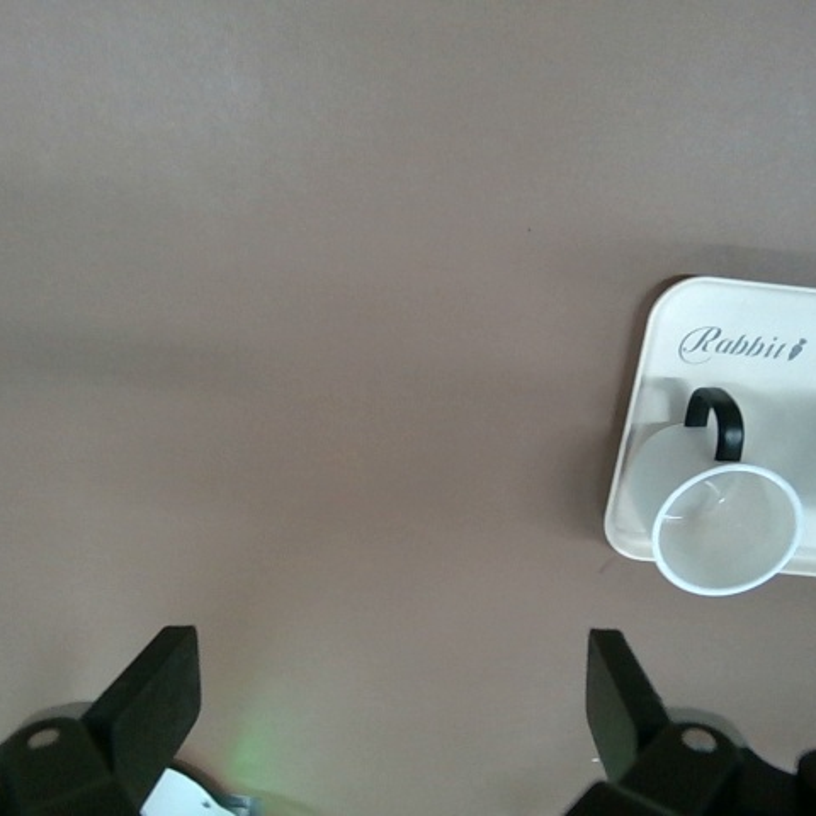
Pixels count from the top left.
Prompt: Compared with the jaws, is the black handle on the left or the right?
Response: That's right.

Prompt: how much left or right till im lined up with the white cup
(in millimetres)
Response: Close to 224 mm right.

Prompt: For the gripper to line up with the black handle, what vertical move in the gripper frame is needed (millimetres)?
Response: Target offset 49 mm up.

Prompt: Along the approach direction, how far must the gripper still advance to reach the white cup (millimetres)?
Response: About 323 mm.

Prompt: How far is the black handle from where the picture was taken (millimetres)?
Response: Looks like 422 mm.

